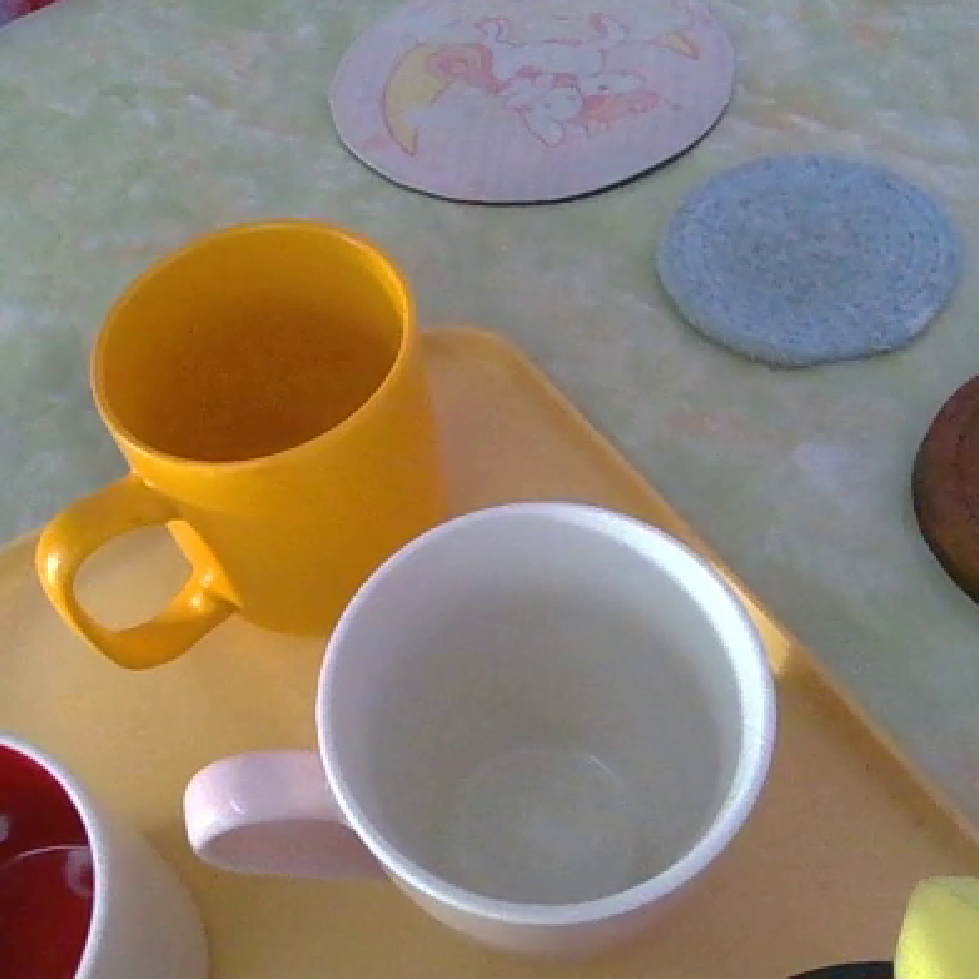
Q: If a vertical line swept across the image from left to right, which would it hit last: the white cup located at (547, 714) or the yellow cup located at (264, 401)? Format: JSON
A: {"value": "the white cup"}
Q: For someone standing in front of the camera and facing it, is the yellow cup located at (264, 401) to their left or right? Format: JSON
A: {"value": "right"}
Q: If a spotlight crossed the photo starting at the right edge, would it light the grey coaster located at (797, 259) after or before lighting the centre? Format: JSON
A: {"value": "before"}
